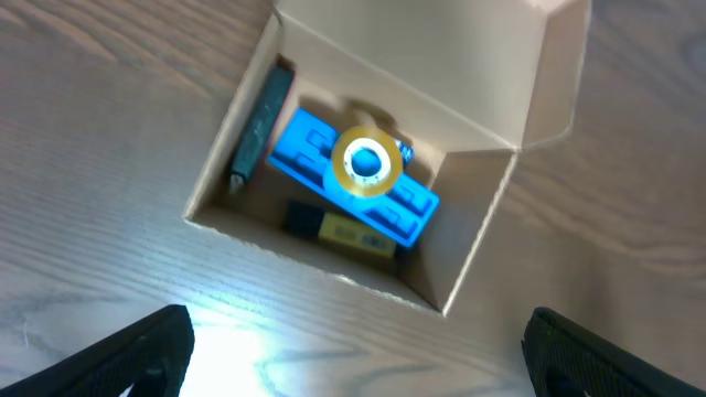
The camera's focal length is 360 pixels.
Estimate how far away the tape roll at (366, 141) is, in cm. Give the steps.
Physical size ≈ 5.5 cm
Opposite edges: (331, 162), (402, 162)
Size in the image = 402 − 331 = 71 px
Distance from the camera = focal length × physical size ÷ size in the image = 360 × 5.5 ÷ 71 = 27.9 cm
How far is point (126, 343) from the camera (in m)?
0.072
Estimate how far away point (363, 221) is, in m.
0.327
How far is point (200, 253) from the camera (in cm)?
30.8
